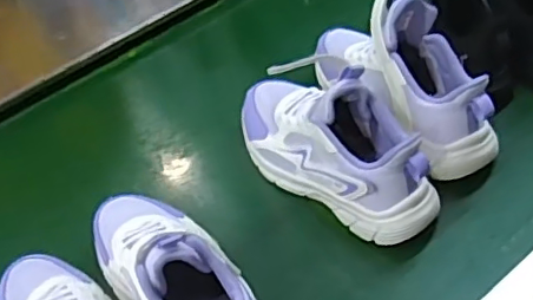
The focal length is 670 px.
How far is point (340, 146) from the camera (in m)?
0.594
